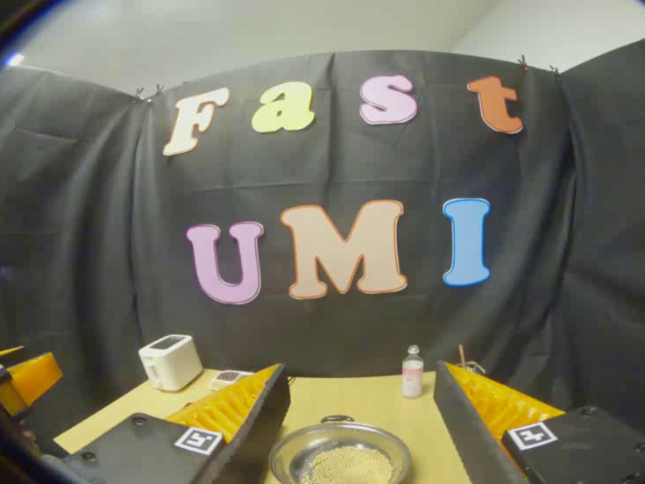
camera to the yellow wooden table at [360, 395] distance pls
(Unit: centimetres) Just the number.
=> 72.1
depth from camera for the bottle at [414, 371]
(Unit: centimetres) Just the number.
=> 67.3
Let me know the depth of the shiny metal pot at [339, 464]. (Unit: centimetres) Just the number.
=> 39.6
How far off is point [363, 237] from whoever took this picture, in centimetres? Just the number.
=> 86.5
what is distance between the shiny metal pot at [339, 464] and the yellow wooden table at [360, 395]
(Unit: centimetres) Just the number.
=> 33.6
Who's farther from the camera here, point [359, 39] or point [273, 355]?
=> point [359, 39]
